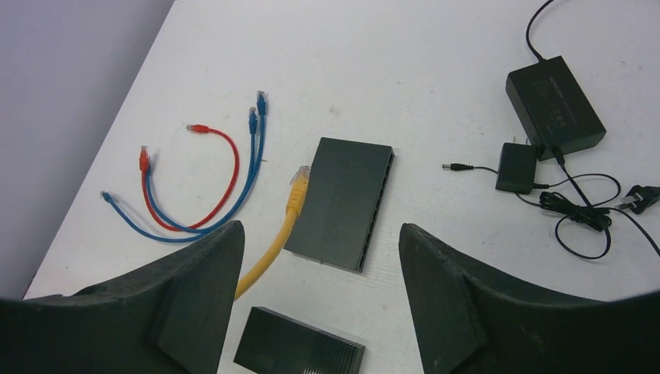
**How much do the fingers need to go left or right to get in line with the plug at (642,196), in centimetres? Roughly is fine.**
right 30

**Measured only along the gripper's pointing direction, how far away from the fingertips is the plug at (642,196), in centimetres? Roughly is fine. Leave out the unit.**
11

